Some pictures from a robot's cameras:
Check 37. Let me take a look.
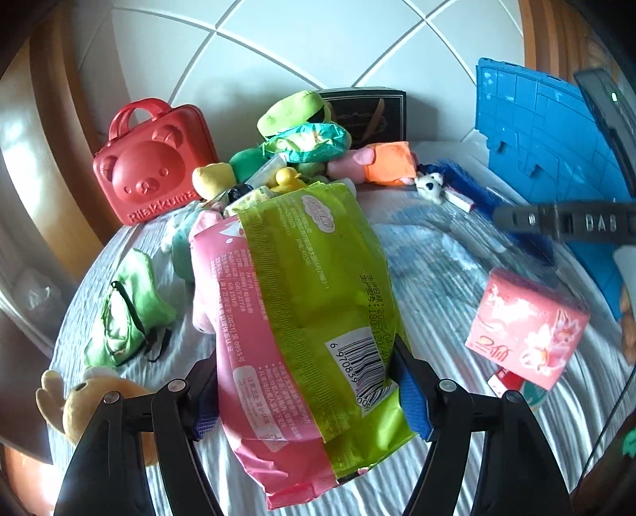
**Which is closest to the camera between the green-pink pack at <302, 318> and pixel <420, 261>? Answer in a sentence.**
The green-pink pack at <302, 318> is in front.

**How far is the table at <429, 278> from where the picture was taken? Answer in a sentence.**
The depth is 29.5 centimeters.

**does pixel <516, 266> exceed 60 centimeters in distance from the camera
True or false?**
false

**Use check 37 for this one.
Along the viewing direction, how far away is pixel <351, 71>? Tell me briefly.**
Looks like 51.1 centimeters.

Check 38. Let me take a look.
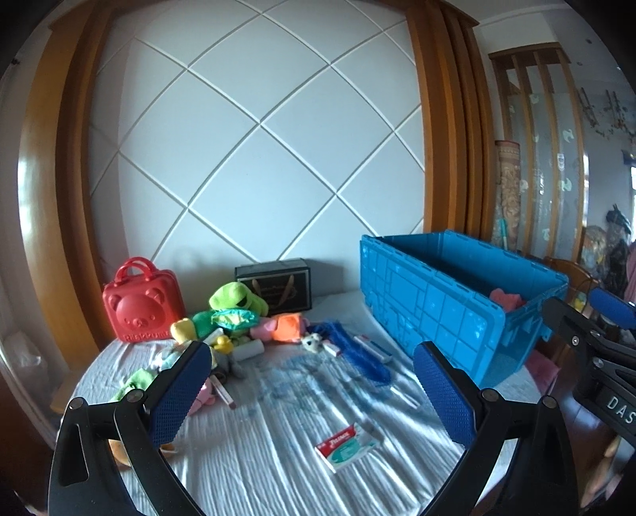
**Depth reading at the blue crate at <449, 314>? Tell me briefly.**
Depth: 42.1 centimeters.

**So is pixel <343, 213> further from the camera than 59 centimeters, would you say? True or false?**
true

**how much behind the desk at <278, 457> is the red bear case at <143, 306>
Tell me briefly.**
27.7 centimeters.

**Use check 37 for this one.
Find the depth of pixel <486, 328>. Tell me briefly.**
Estimated at 18.3 centimeters.

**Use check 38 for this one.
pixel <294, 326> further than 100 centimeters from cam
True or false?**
false

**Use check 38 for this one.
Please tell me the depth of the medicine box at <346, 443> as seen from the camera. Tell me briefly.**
Looks like 40.1 centimeters.

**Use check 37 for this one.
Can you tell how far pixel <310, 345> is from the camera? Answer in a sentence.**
That's 8.7 centimeters.

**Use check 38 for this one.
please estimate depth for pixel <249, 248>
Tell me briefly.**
95.8 centimeters, roughly.

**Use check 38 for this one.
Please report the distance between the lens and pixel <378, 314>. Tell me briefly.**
73.7 centimeters or so.

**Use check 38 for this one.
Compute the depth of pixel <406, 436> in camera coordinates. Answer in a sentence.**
I'd say 40.9 centimeters.

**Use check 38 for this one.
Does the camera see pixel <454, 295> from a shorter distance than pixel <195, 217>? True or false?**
true

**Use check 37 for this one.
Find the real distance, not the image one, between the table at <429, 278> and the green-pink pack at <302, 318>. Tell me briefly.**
Best guess: 25.6 centimeters.

